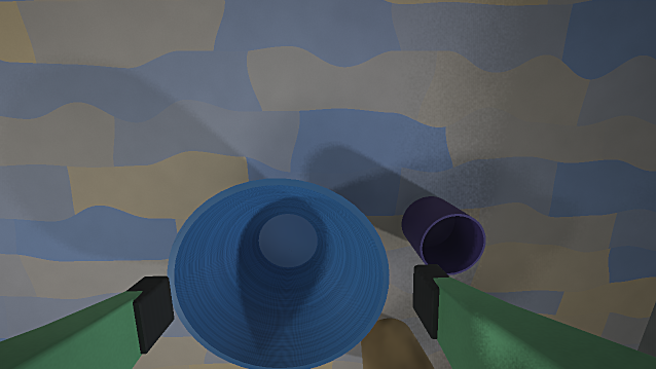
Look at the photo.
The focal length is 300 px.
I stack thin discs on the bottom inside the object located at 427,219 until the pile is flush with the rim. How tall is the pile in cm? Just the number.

4.5

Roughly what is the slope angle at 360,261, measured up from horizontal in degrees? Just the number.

60

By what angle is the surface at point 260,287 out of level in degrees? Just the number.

56

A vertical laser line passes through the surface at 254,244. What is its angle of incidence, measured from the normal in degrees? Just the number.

52

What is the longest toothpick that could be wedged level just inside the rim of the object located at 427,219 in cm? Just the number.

4.7

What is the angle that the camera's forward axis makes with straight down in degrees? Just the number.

14

